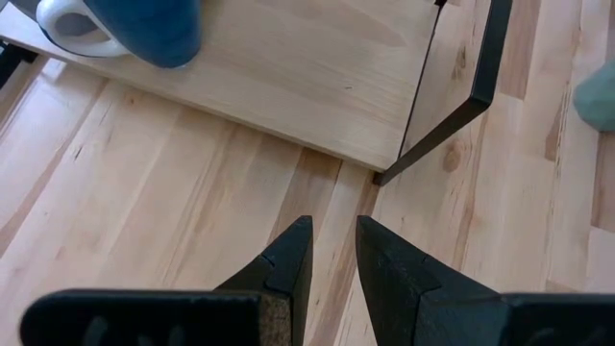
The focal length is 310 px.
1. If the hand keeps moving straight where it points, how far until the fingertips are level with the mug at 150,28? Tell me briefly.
16.6 cm more.
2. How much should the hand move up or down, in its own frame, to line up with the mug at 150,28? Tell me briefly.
Approximately 8.1 cm up.
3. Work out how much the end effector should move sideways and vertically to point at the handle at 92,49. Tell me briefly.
Shift it 21.4 cm left and 6.8 cm up.
